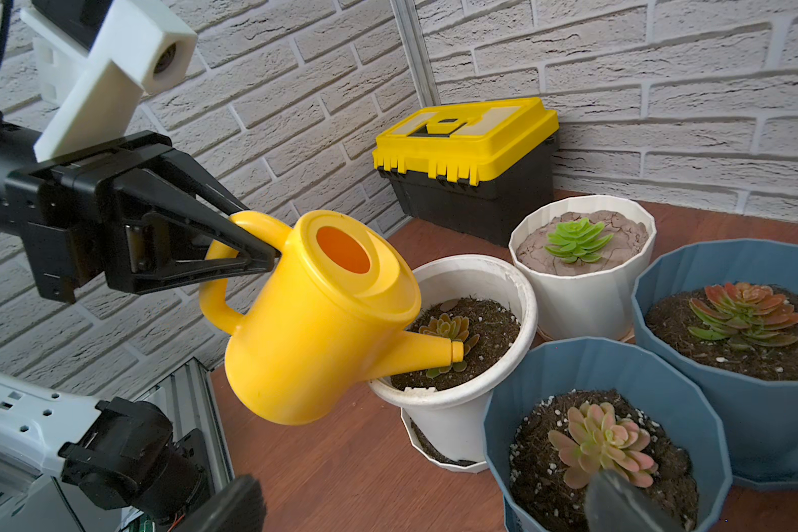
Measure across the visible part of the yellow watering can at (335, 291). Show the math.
Physical size ≈ 13.5 cm
Edge pixels: (230, 335), (406, 263)
Size in the image = √((406 - 230)² + (335 - 263)²) = 190 px
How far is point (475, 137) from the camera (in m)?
0.515
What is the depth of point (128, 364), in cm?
63.6
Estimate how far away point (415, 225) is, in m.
0.792
